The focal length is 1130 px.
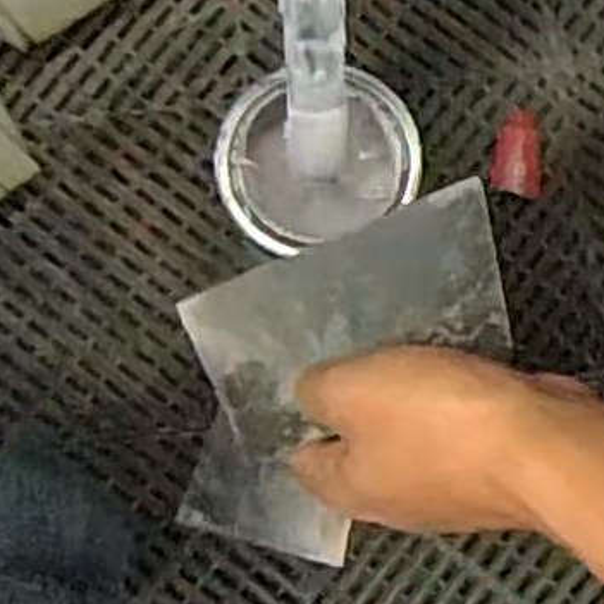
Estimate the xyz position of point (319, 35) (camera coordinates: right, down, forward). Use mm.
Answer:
(8, -115, 493)

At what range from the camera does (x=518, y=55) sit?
0.718 m

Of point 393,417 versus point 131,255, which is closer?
point 393,417

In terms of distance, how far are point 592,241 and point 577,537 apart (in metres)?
0.390

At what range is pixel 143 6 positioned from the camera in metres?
0.730

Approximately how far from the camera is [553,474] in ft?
1.092

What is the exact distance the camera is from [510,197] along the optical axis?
70.0cm

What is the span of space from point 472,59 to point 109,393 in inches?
12.14

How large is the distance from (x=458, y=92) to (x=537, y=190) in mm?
83

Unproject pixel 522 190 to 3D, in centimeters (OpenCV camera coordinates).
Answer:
(13.5, -6.9, 68.3)

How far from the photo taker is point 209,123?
0.723 metres

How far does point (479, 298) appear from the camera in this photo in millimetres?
462

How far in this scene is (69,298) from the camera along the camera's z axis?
2.326ft

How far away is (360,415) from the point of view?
0.385 meters

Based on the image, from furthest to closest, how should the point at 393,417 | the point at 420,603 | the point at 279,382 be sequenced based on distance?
the point at 420,603
the point at 279,382
the point at 393,417

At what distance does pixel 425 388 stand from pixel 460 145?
1.188 feet

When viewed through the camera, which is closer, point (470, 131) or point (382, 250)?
point (382, 250)

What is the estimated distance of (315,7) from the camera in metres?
0.478

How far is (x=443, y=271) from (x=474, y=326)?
0.108 ft

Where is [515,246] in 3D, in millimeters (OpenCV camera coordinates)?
(134, -35, 698)

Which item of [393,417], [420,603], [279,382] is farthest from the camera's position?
[420,603]

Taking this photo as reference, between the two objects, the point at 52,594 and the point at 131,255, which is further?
the point at 131,255
